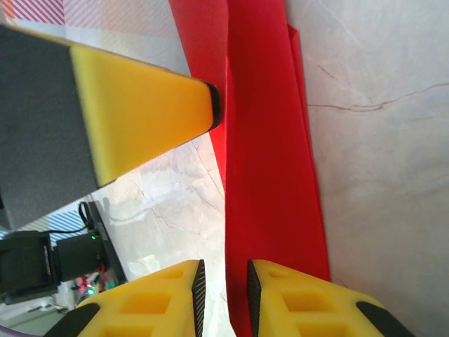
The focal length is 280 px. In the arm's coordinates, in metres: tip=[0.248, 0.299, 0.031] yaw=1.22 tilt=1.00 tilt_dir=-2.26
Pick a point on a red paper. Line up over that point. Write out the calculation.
Red paper: at (240, 45)
Spot straight below the gripper: (228, 272)
Offset right in the picture: about -0.005 m, ignoring height (the point only appears right of the landing spot because of the viewpoint)
Offset up in the picture: about 0.075 m
Picture right, in the arm's axes = (cos(yaw), sin(yaw)) = (cos(1.22), sin(1.22)) = (0.344, 0.939)
Picture up, in the arm's axes = (-sin(yaw), cos(yaw)) = (-0.939, 0.344)
Move = offset right * picture right + offset up * picture up = -0.005 * (0.344, 0.939) + 0.075 * (-0.939, 0.344) = (-0.072, 0.021) m
Target = tip + move = (0.248, 0.299) + (-0.072, 0.021) = (0.176, 0.320) m
Distance to move = sqrt((-0.072)^2 + 0.021^2) = 0.075 m
Lined up before the move (within 0.02 m)? 0.075 >= 0.02, so no
